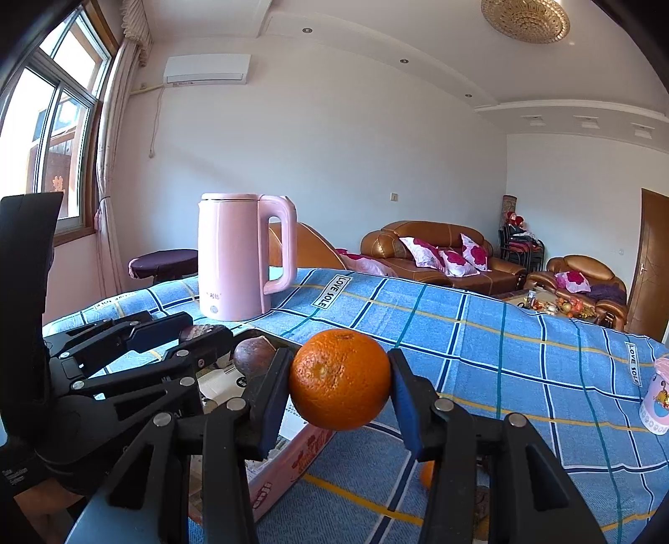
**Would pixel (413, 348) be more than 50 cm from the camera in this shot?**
no

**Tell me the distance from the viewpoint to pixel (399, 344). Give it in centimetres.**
35.5 cm

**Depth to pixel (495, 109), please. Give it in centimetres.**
255.7 cm

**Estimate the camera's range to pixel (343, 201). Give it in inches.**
97.8 in

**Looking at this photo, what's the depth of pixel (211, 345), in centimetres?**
13.9 cm

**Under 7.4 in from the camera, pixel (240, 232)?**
no

